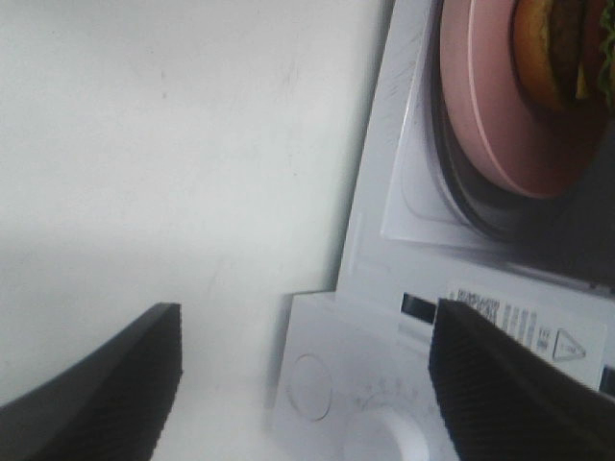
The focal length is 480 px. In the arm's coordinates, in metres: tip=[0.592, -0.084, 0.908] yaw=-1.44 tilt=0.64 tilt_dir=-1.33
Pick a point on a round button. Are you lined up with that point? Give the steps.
Round button: pixel (310, 389)
Going straight down, the gripper lands at: (117, 201)
Gap right in the image ≈ 0.082 m
Gap up in the image ≈ -0.115 m
Image right, in the arm's axes = (cos(yaw), sin(yaw)) = (cos(-1.44), sin(-1.44)) = (0.130, -0.991)
Image up, in the arm's axes = (-sin(yaw), cos(yaw)) = (0.991, 0.130)
Move = gap right * image right + gap up * image up = 0.082 * (0.130, -0.991) + (-0.115) * (0.991, 0.130) = (-0.103, -0.096) m
Target = tip + move = (0.592, -0.084) + (-0.103, -0.096) = (0.489, -0.180) m
Length of the move = sqrt((-0.103)^2 + (-0.096)^2) = 0.141 m
Lined up (within 0.02 m)? 0.141 >= 0.02, so no
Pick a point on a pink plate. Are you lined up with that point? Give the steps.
Pink plate: pixel (530, 149)
Going straight down, the gripper lands at: (117, 201)
Gap right in the image ≈ 0.253 m
Gap up in the image ≈ 0.012 m
Image right, in the arm's axes = (cos(yaw), sin(yaw)) = (cos(-1.44), sin(-1.44)) = (0.130, -0.991)
Image up, in the arm's axes = (-sin(yaw), cos(yaw)) = (0.991, 0.130)
Move = gap right * image right + gap up * image up = 0.253 * (0.130, -0.991) + 0.012 * (0.991, 0.130) = (0.045, -0.249) m
Target = tip + move = (0.592, -0.084) + (0.045, -0.249) = (0.637, -0.333) m
Length of the move = sqrt(0.045^2 + (-0.249)^2) = 0.253 m
Lined up (within 0.02 m)? 0.253 >= 0.02, so no
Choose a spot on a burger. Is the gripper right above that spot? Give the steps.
Burger: pixel (562, 37)
Going straight down, the gripper lands at: (117, 201)
Gap right in the image ≈ 0.259 m
Gap up in the image ≈ 0.083 m
Image right, in the arm's axes = (cos(yaw), sin(yaw)) = (cos(-1.44), sin(-1.44)) = (0.130, -0.991)
Image up, in the arm's axes = (-sin(yaw), cos(yaw)) = (0.991, 0.130)
Move = gap right * image right + gap up * image up = 0.259 * (0.130, -0.991) + 0.083 * (0.991, 0.130) = (0.116, -0.246) m
Target = tip + move = (0.592, -0.084) + (0.116, -0.246) = (0.708, -0.330) m
Length of the move = sqrt(0.116^2 + (-0.246)^2) = 0.272 m
Lined up (within 0.02 m)? 0.272 >= 0.02, so no
